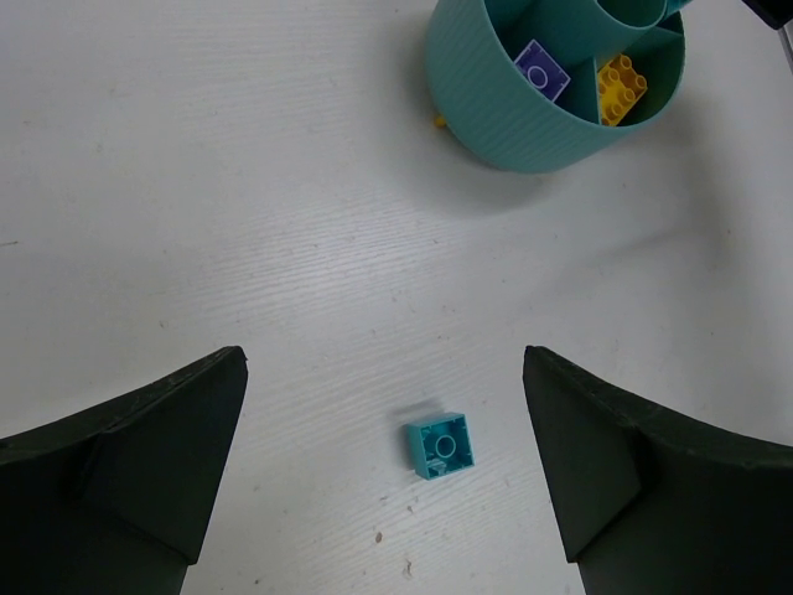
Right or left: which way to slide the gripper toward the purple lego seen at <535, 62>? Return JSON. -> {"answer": "right"}
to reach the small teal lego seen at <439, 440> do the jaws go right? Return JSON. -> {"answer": true}
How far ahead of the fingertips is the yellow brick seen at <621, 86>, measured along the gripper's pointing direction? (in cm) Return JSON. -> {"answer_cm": 21.8}
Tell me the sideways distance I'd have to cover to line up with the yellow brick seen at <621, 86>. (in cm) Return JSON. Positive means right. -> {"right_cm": 14.7}
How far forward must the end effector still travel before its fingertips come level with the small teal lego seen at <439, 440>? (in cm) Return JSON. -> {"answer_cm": 4.1}
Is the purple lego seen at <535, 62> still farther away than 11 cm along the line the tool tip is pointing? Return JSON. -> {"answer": true}
